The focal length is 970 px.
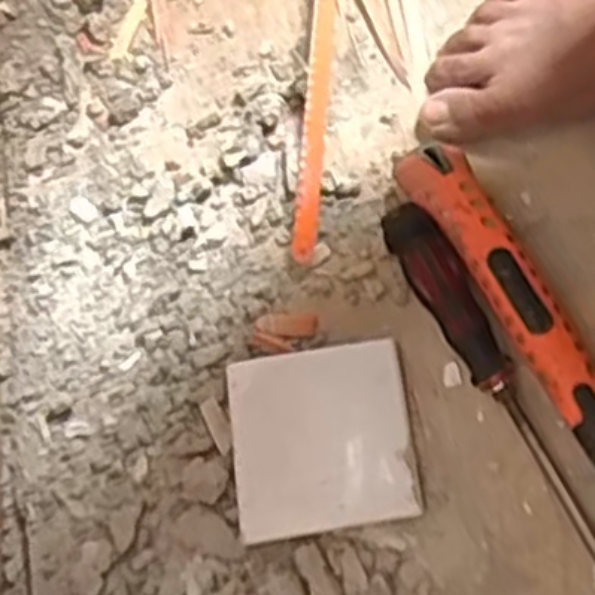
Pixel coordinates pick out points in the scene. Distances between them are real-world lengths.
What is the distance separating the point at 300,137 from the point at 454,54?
0.319 feet

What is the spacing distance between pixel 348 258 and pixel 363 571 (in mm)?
155

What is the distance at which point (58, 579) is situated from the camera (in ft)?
1.582

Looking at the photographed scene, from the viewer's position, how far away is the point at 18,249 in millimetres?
539

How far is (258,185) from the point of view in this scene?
1.739ft

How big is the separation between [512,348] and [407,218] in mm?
84

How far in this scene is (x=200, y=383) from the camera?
49.9cm

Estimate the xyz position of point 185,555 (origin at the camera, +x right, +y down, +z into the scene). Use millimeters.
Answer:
(-50, 117, 477)

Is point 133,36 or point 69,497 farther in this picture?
point 133,36

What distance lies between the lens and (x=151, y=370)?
19.89 inches

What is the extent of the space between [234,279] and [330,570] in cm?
15.3

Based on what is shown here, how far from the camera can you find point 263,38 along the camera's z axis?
1.841 feet

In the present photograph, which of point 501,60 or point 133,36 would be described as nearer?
point 501,60

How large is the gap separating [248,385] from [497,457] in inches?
4.96

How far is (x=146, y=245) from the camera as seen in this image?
52.7 cm

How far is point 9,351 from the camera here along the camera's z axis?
52.9 centimetres

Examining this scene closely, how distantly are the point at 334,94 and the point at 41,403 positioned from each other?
22.3 cm

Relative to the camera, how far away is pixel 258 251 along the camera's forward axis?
1.716ft

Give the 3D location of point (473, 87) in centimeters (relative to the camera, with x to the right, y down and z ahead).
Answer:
(9.7, -11.6, 52.0)

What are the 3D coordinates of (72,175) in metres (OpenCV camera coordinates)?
(-0.122, -0.069, 0.547)

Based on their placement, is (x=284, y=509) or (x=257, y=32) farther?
(x=257, y=32)
